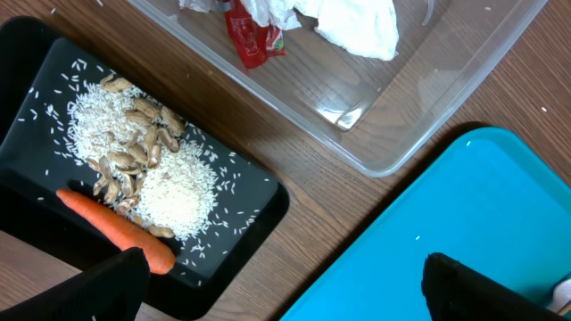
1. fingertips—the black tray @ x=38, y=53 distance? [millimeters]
The fingertips are 300 mm from the black tray @ x=38, y=53.
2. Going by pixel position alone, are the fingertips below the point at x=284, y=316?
No.
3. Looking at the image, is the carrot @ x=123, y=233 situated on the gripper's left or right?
Left, no doubt.
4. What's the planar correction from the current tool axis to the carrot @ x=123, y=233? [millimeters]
To line the gripper up with the carrot @ x=123, y=233 in its own frame, it should move 165 mm left and 122 mm down.
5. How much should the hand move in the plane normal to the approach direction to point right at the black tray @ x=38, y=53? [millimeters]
The alignment correction needed for the black tray @ x=38, y=53 in the gripper frame is 220 mm left and 46 mm up.
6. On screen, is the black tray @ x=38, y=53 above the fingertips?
Yes.
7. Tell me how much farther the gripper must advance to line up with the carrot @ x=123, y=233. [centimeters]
The carrot @ x=123, y=233 is 15.9 cm ahead.
